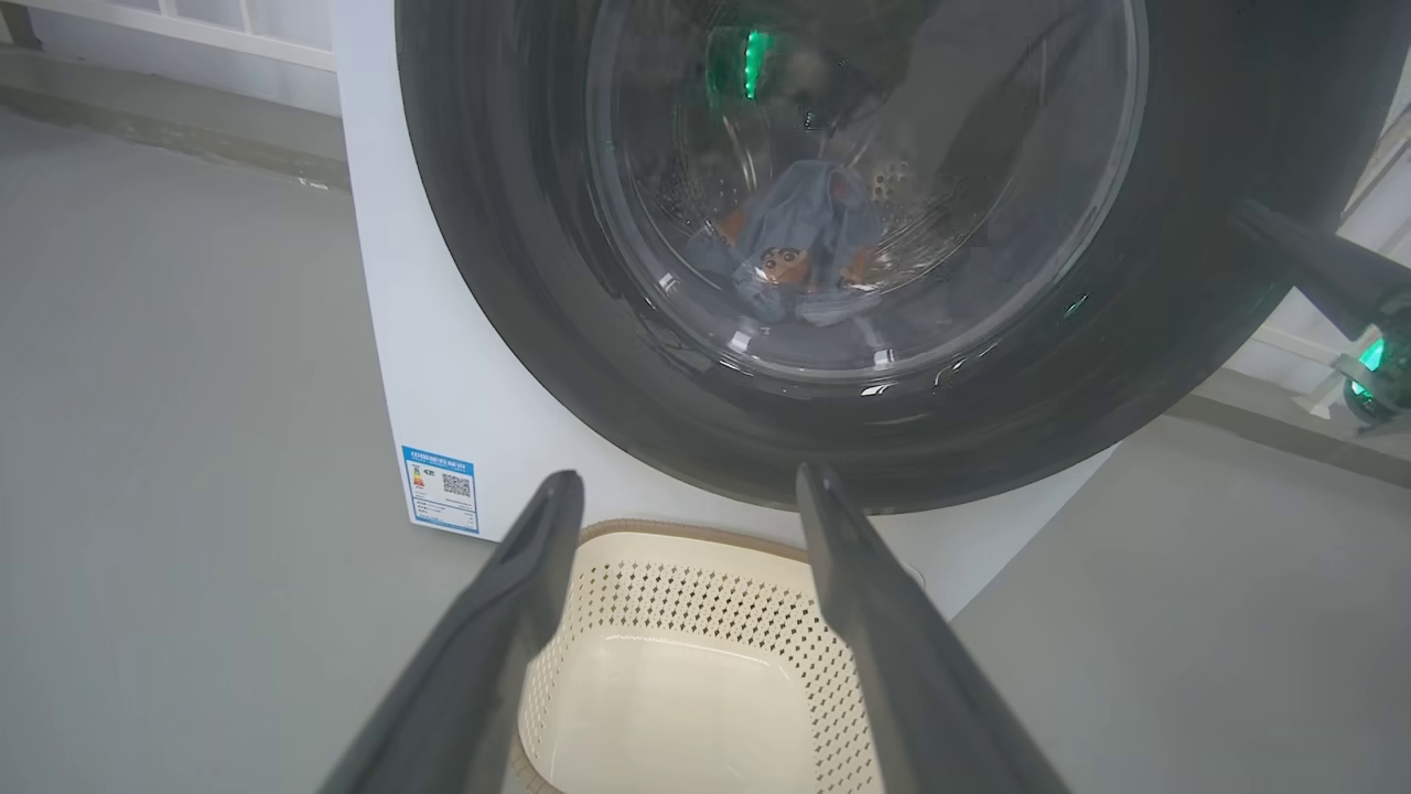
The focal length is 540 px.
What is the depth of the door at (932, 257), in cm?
28.6
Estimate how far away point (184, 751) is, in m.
0.35
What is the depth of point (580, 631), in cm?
47.9
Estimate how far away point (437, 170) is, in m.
0.28
